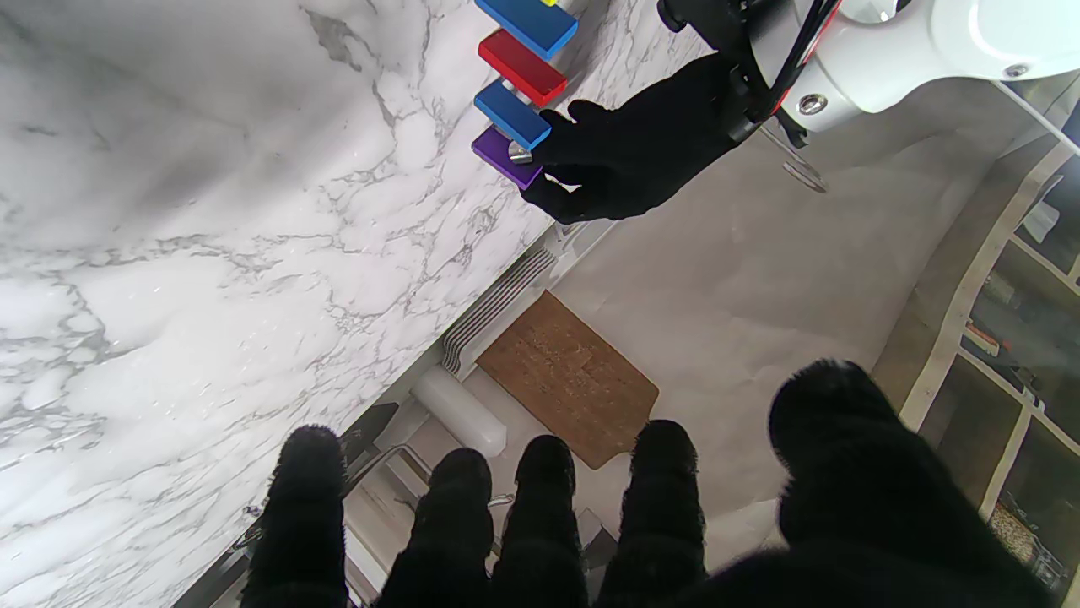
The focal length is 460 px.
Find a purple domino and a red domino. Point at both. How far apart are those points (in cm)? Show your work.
Purple domino: pixel (489, 144), depth: about 29.2 cm
Red domino: pixel (523, 68), depth: about 23.6 cm
Gap across the image: about 2.9 cm
Depth gap = 29.2 - 23.6 = 5.6 cm
Total distance = sqrt(gap across the image^2 + depth gap^2) = sqrt(2.9^2 + 5.6^2) = 6.3 cm
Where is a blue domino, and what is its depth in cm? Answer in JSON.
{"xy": [542, 26], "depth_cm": 20.0}
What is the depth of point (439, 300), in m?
0.501
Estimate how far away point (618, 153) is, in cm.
27.6
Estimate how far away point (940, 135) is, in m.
0.859
